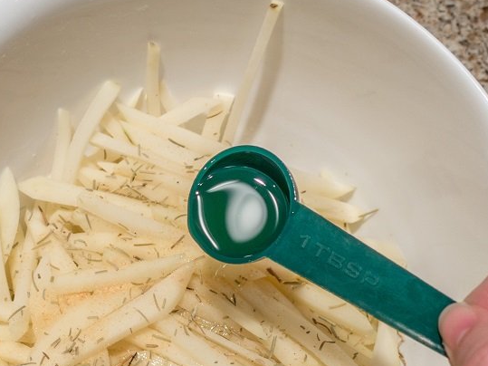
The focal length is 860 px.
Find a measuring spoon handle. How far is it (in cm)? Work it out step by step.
Position in the image: (359, 276)
Opposite edges: (283, 228), (444, 348)
Size in pixels = sqrt((444 - 283)**2 + (348 - 228)**2) = 201 px
True size ~ 6.3 cm
Depth = focal length * true size / size in pixels = 860 * 6.3 / 201 = 27.0 cm
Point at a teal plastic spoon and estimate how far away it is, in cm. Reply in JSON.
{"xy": [313, 246], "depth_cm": 27.3}
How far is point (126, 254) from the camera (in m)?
0.315
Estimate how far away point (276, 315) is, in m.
0.308
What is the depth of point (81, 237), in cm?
32.0
